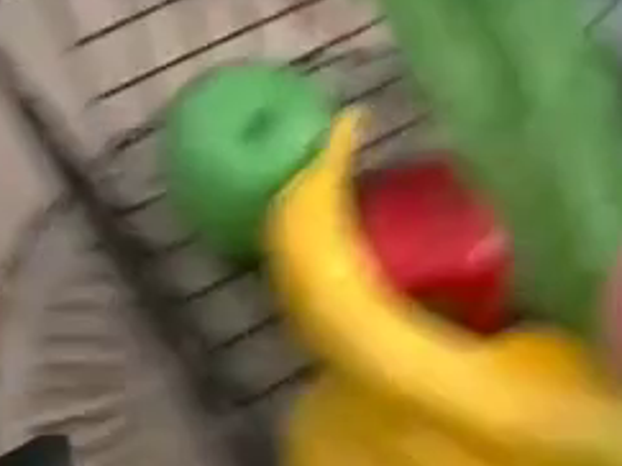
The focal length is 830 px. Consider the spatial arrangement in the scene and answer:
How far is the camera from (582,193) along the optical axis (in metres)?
0.306

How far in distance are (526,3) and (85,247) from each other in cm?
22.1

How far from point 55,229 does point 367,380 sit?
0.625 ft

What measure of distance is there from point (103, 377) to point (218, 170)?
10.7cm

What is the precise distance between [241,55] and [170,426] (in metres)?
0.210

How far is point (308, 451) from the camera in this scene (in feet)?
0.959

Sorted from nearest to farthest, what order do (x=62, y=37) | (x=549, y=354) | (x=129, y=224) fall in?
1. (x=549, y=354)
2. (x=129, y=224)
3. (x=62, y=37)

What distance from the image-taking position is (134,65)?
456 millimetres

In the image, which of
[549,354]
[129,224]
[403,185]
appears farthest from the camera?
[129,224]

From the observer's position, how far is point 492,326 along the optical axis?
12.60 inches

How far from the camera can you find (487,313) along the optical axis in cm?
31.7

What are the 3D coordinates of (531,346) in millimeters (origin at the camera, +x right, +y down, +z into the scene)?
(81, 42, 302)

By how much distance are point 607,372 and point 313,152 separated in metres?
0.136

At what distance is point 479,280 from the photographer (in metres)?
0.313

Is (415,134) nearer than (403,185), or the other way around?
(403,185)

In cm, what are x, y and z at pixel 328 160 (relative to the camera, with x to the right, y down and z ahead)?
(0.7, -2.7, 31.9)

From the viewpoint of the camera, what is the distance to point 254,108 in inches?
13.23

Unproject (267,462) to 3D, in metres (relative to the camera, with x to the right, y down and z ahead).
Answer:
(-0.018, 0.094, 0.333)

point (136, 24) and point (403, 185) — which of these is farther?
point (136, 24)

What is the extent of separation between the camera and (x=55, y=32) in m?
0.471

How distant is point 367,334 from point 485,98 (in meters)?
0.102

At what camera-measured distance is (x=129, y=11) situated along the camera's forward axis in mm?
476

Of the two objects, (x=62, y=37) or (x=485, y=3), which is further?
(x=62, y=37)
